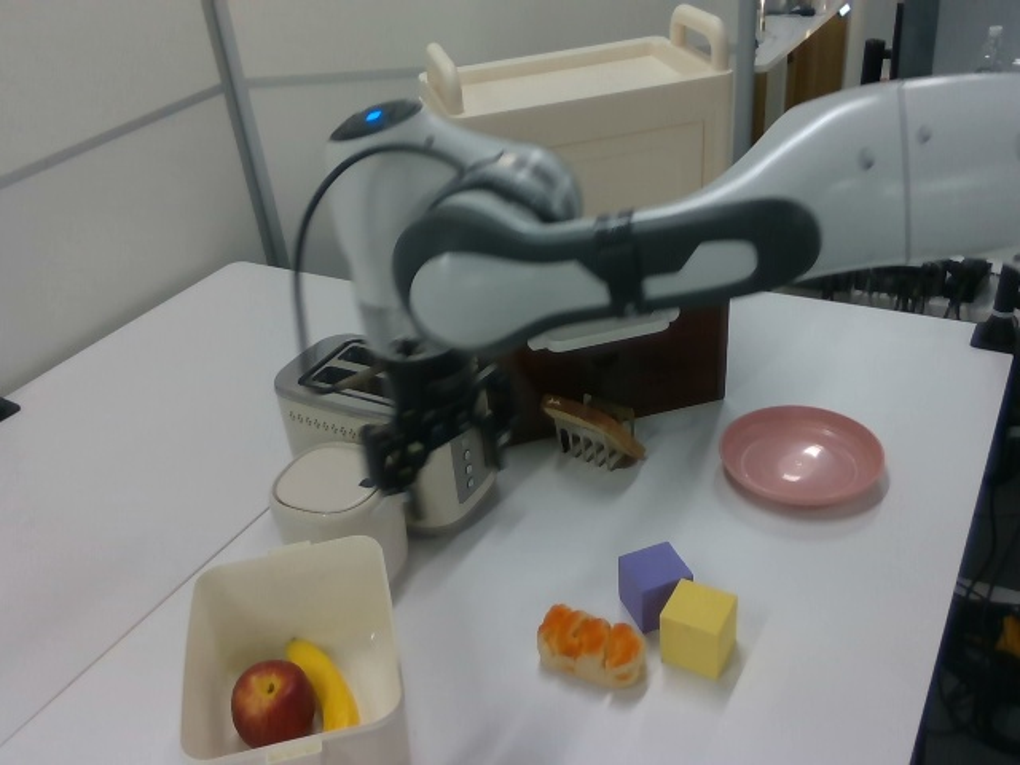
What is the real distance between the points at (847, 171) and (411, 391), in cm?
36.7
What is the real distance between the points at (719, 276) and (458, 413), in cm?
31.0
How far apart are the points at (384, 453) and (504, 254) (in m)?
0.267
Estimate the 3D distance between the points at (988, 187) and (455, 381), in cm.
40.0
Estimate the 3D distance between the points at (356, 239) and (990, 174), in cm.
40.5
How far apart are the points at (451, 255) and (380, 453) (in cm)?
25.3
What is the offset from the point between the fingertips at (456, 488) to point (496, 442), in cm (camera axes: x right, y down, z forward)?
3.6, -4.2, -0.7
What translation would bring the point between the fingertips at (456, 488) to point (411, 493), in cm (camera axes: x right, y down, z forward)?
-3.5, -0.1, -4.8
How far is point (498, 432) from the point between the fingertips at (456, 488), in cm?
6.4
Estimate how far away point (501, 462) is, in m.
0.882
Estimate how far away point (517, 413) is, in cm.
86.8
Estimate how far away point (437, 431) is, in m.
0.805
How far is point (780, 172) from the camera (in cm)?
55.6
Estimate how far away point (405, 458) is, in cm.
81.9
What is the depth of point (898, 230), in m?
0.563
